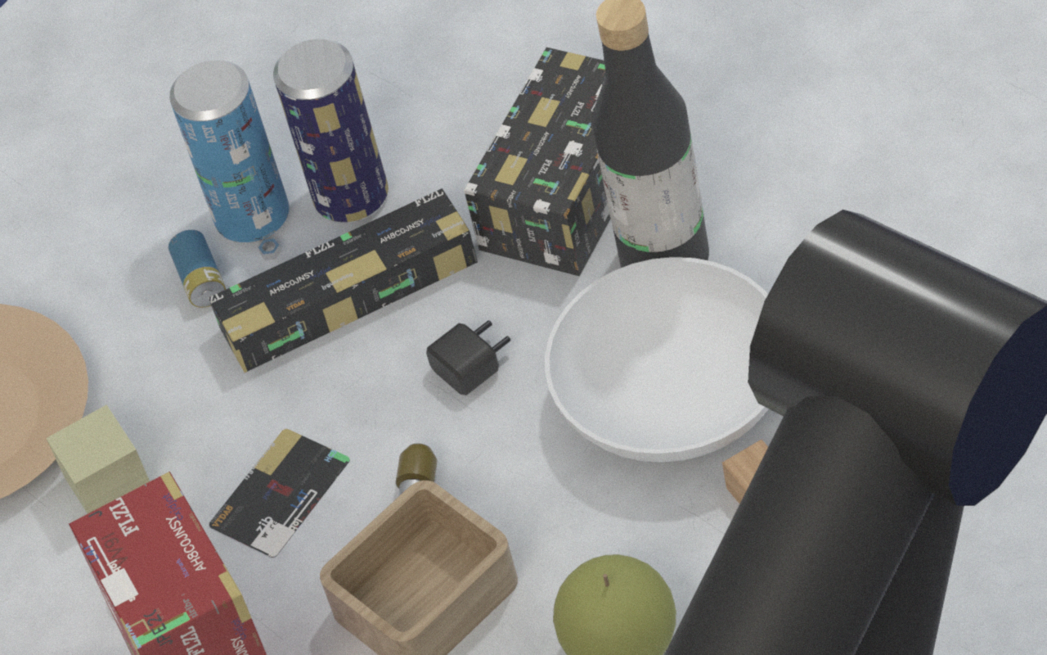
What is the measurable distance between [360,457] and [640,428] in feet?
0.594

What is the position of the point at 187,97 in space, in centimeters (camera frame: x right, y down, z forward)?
(-21.9, -15.0, 193.5)

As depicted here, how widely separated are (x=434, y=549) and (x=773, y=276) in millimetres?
294

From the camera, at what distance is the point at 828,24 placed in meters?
2.073

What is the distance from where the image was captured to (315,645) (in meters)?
1.819

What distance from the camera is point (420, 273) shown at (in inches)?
77.49

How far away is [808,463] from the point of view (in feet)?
4.369

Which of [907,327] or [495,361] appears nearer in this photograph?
[907,327]

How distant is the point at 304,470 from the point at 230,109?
0.785 ft

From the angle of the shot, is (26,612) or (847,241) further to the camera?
(26,612)

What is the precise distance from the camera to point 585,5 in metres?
2.119

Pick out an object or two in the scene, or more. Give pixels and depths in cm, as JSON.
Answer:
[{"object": "plug", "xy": [415, 466], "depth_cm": 186.1}, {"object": "battery", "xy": [195, 267], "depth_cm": 198.8}]

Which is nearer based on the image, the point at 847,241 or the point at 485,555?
the point at 847,241

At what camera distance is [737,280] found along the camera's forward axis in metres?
1.896

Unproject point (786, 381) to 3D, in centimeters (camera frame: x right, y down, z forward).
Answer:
(11.9, 2.5, 135.0)

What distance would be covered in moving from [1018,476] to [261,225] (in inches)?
21.37

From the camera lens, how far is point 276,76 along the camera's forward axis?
1937mm

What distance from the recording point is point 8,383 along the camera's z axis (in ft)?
6.494
